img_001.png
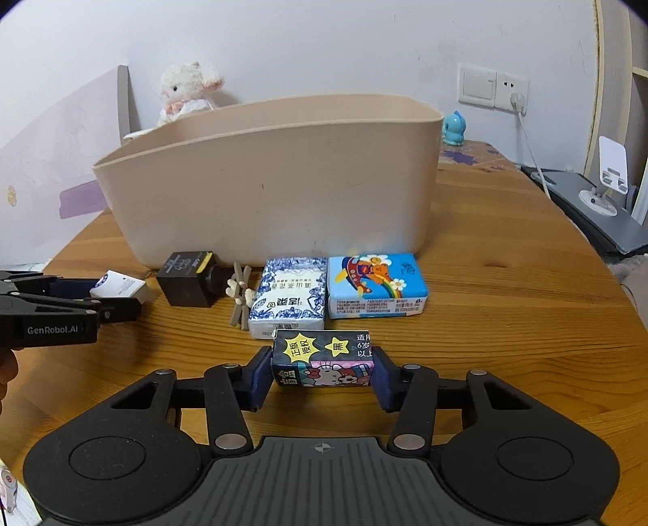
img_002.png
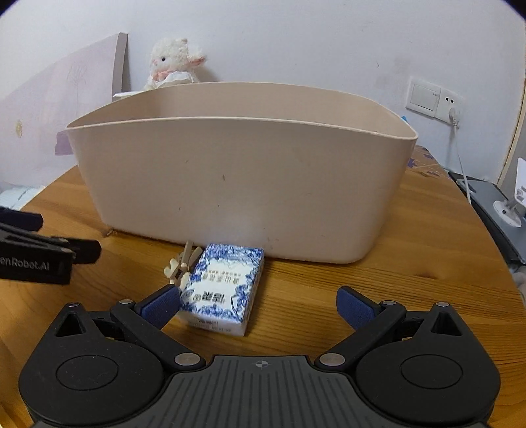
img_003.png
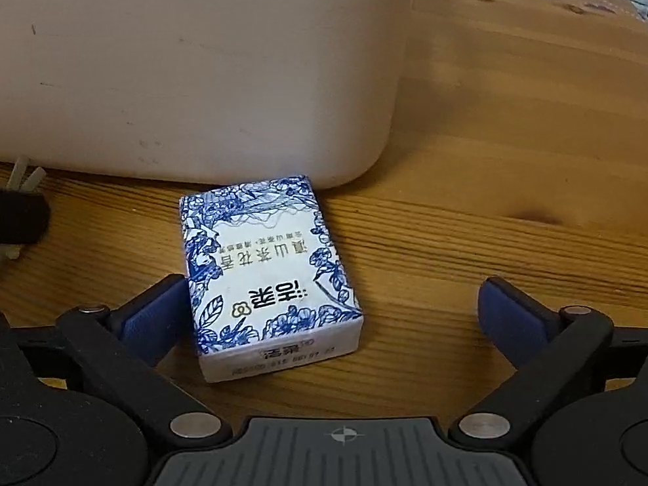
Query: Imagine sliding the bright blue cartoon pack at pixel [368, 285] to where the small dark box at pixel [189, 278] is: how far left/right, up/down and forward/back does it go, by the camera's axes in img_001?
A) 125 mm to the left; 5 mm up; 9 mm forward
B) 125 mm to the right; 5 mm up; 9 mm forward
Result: A
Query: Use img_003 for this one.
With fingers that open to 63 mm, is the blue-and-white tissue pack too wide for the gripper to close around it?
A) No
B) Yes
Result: A
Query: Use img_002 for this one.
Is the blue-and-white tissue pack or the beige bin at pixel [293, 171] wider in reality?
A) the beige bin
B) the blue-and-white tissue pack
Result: A
